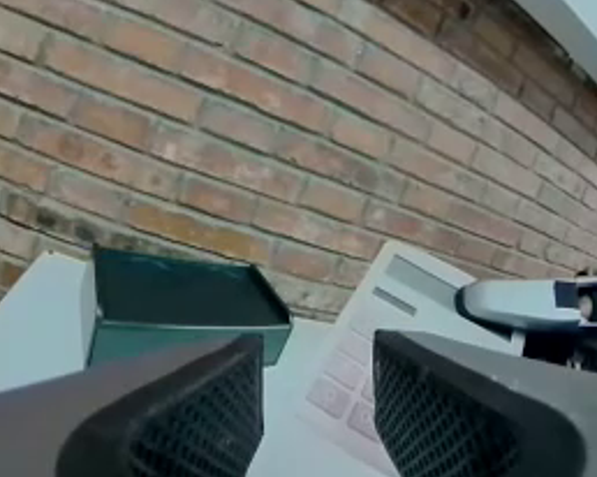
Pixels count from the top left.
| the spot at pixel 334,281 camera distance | 65.5 cm |
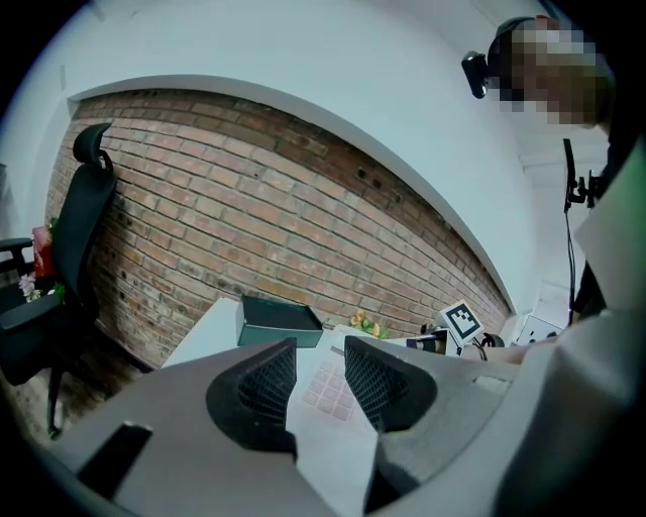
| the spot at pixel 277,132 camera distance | 45.1 cm |
